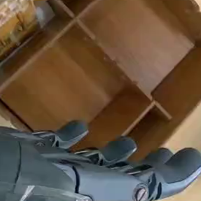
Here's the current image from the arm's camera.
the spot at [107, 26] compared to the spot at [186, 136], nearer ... The spot at [107, 26].
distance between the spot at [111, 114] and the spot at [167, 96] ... 6.4cm.
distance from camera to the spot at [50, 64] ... 31.9cm.
